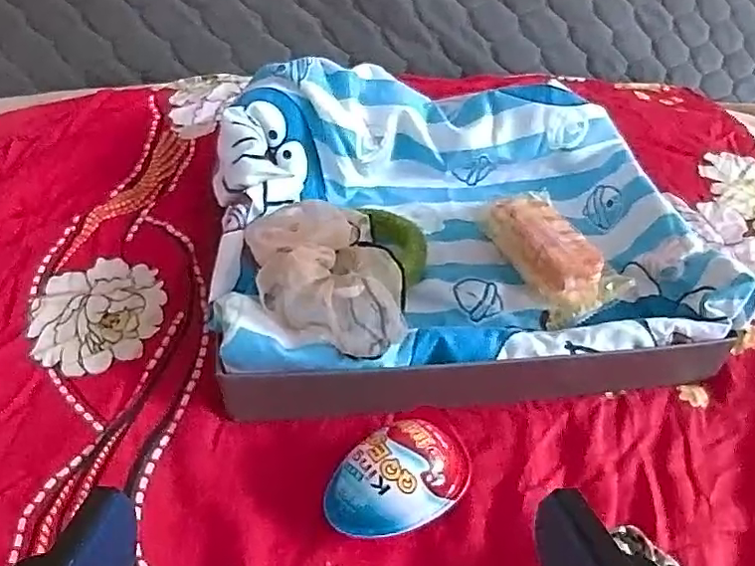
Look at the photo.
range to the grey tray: 311mm.
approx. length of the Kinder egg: 67mm.
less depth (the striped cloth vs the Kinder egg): The Kinder egg.
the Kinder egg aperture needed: 47mm.
